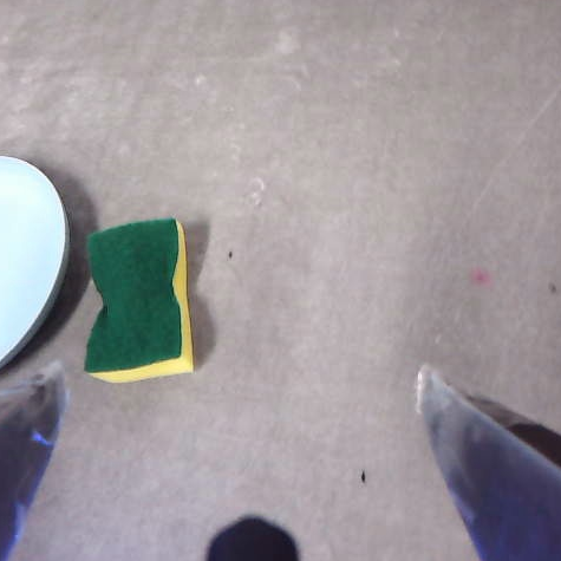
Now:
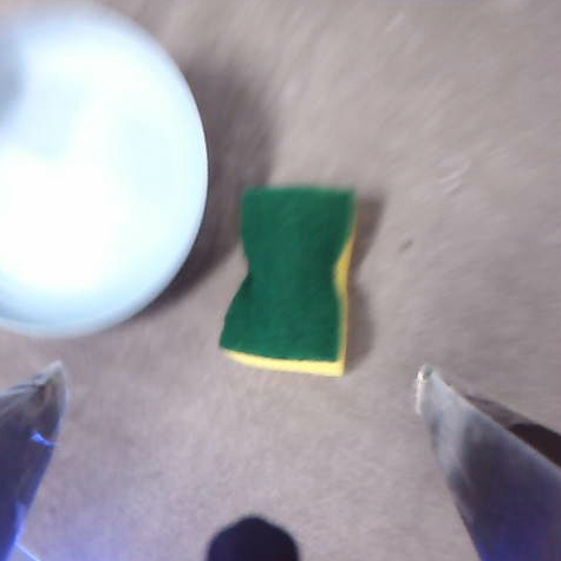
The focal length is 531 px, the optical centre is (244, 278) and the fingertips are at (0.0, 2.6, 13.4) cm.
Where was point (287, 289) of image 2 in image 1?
[134, 308]
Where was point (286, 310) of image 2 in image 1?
[134, 325]
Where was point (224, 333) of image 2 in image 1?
[88, 358]
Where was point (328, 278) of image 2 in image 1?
[165, 290]
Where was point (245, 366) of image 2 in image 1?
[115, 385]
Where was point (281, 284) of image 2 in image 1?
[128, 305]
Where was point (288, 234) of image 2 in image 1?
[129, 262]
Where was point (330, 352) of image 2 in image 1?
[173, 350]
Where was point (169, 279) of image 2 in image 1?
[42, 321]
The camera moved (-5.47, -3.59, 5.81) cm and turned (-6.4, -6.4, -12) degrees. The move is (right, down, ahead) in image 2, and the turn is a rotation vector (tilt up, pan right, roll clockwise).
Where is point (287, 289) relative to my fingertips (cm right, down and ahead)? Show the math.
In image 1: (134, 308)
Lens distortion: small
With the camera's turn undone = (134, 308) rotated by (6.4, 6.4, 12) degrees = (197, 232)
Parallax in x = 197 - 287 = -90 px
Pixels from centre = 197 - 244 = -47 px
Depth = (focal length * move right - pixels from centre * move ahead) / parallax = (531 * (-5.47) - (-47) * 5.81) / (-90) = (-2904.57 - (-273.07)) / (-90) = -2631.5 / (-90) = 29.2 cm
Right of the camera = (x - centre x) * depth / focal length = (287 - 244) * 29.2 / 531 = 2.4 cm
Down from the camera = (y - centre y) * depth / focal length = (289 - 278) * 29.2 / 531 = 0.6 cm
Offset = (right, down, depth) - fingertips = (2.4, 0.6, 29.2) - (0.0, 2.6, 13.4) = (2.4, -2.0, 15.8) cm
Is that point where the fingertips would close? no
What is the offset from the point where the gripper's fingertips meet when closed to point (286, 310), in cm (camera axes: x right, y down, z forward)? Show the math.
In image 1: (134, 325)
Lens distortion: small
With the camera's turn undone = (134, 325) rotated by (6.4, 6.4, 12) degrees = (193, 248)
Parallax in x = 193 - 286 = -93 px
Pixels from centre = 193 - 244 = -51 px
Depth = (focal length * move right - pixels from centre * move ahead) / parallax = (531 * (-5.47) - (-51) * 5.81) / (-93) = (-2904.57 - (-296.31)) / (-93) = -2608.26 / (-93) = 28.0 cm
Right of the camera = (x - centre x) * depth / focal length = (286 - 244) * 28.0 / 531 = 2.2 cm
Down from the camera = (y - centre y) * depth / focal length = (310 - 278) * 28.0 / 531 = 1.7 cm
Offset = (right, down, depth) - fingertips = (2.2, 1.7, 28.0) - (0.0, 2.6, 13.4) = (2.2, -0.9, 14.6) cm
Is that point where the fingertips would close? no
